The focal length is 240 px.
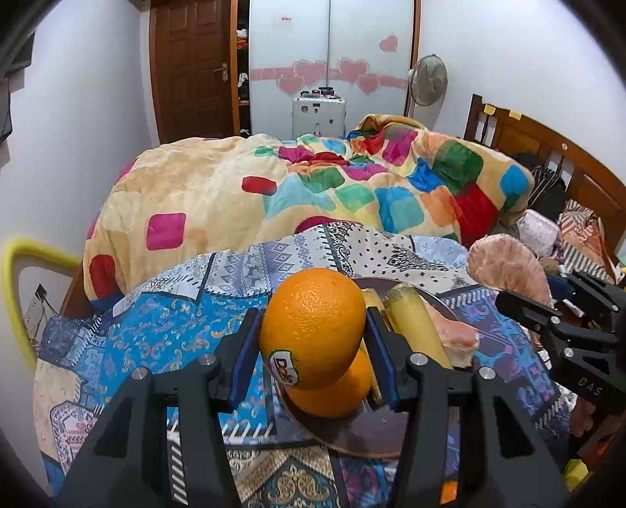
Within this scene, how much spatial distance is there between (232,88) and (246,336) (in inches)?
75.58

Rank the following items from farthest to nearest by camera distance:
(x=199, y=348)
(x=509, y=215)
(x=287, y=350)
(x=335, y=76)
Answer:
(x=335, y=76) → (x=509, y=215) → (x=199, y=348) → (x=287, y=350)

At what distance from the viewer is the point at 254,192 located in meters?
0.50

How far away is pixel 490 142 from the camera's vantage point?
3.573 feet

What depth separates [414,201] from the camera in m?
0.53

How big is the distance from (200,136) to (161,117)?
509mm

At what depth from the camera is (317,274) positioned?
10.8cm

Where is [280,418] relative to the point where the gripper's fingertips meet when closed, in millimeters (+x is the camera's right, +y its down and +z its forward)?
(-29, 109, 39)

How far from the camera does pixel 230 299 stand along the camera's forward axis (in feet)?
1.19

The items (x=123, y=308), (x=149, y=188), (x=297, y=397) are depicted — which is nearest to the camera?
(x=297, y=397)

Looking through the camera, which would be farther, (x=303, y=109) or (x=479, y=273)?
(x=303, y=109)

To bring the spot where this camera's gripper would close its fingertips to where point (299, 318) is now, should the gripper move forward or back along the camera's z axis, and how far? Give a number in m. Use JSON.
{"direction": "back", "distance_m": 0.039}

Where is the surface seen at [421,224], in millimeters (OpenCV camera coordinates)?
(238, -61, 494)

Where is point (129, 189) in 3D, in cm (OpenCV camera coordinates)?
(-46.3, -15.7, 46.0)

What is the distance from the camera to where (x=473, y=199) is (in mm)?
518

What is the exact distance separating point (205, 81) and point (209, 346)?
97.23 inches

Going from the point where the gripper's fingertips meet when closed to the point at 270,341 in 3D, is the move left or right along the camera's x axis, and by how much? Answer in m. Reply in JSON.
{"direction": "left", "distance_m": 0.018}

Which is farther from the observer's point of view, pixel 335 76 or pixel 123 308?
pixel 335 76

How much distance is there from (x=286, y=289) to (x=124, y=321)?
32.8 centimetres

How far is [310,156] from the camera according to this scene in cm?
80.4

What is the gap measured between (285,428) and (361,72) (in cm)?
215.8

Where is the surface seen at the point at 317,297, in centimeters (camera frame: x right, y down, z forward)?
(0.1, 1.9, 9.7)

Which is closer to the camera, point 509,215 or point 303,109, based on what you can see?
point 509,215

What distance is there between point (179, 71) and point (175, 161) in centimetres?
202.8

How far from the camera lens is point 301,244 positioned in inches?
15.54

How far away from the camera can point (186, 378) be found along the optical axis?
6.2cm

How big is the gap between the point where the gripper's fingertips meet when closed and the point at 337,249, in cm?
25.0
